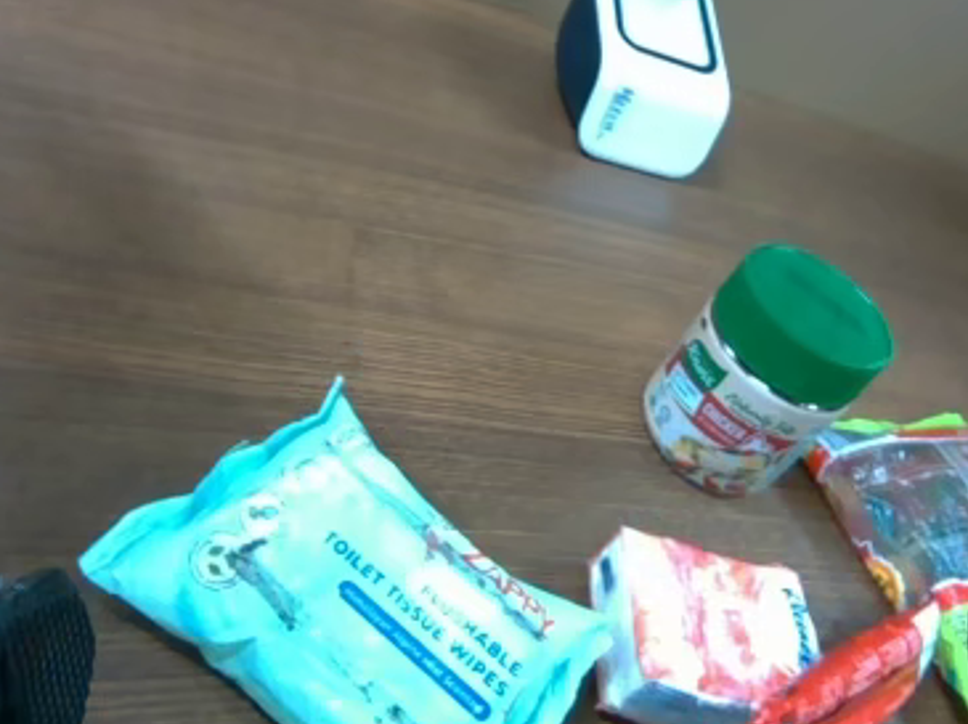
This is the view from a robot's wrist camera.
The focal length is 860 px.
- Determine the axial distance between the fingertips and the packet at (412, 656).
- 8.6 cm
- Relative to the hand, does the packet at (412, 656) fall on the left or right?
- left
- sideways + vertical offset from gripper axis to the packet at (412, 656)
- left 3.1 cm and down 10.2 cm
